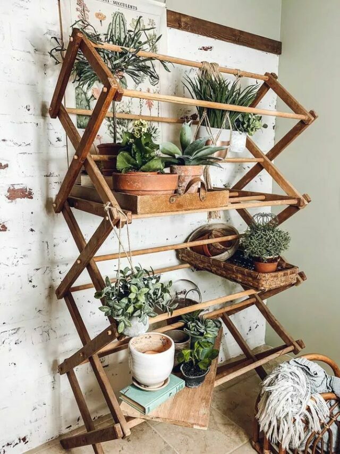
Distance of the wooden tray located at (157,200) relative to the woven wicker basket located at (242,271), in m? Answer in JSON.
=> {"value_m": 0.62}
How long is the teal book located at (151,396), in m? Answer in JSON.
=> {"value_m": 0.21}
Straight-line distance, the wooden dowel rod located at (210,105) to the white ceramic planter located at (151,360), in m? Answer in JSON.
=> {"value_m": 0.87}
Which is physically bigger? the wooden tray located at (157,200) or the terracotta pot located at (145,183)
Answer in JSON.
=> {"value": "wooden tray"}
How wide should I open the fingers to get around the white ceramic planter located at (151,360), in m? Answer in JSON.
=> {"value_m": 0.15}
